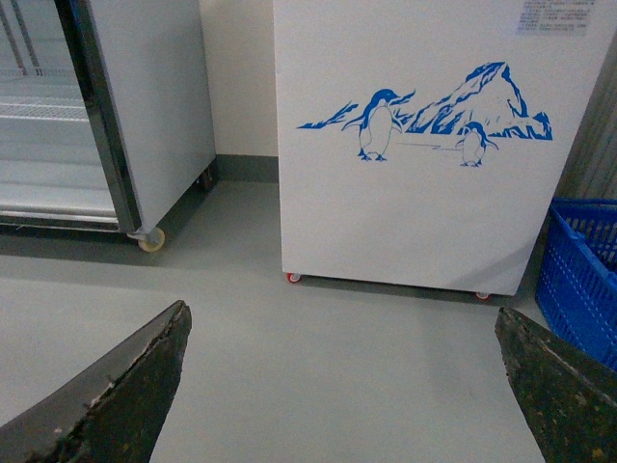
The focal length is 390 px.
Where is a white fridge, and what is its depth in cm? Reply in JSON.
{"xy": [431, 115], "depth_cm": 63.4}
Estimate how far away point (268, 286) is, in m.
0.908
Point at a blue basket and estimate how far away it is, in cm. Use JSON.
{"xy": [576, 285], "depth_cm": 68.9}
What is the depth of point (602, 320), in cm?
63.5
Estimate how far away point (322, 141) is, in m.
0.686
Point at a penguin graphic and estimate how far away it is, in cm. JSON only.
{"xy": [474, 140], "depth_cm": 64.2}
